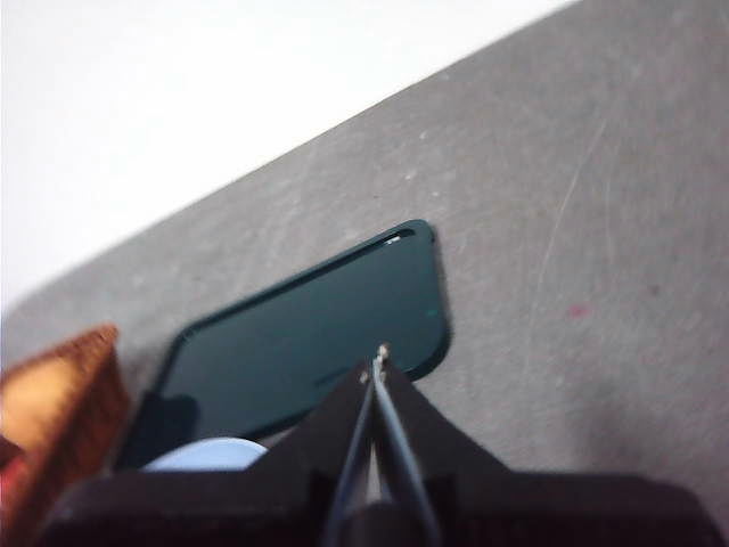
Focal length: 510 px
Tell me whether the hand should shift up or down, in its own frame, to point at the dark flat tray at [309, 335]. Down.
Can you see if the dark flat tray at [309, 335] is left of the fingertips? Yes.
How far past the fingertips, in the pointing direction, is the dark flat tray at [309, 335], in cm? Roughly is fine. Roughly 22 cm.
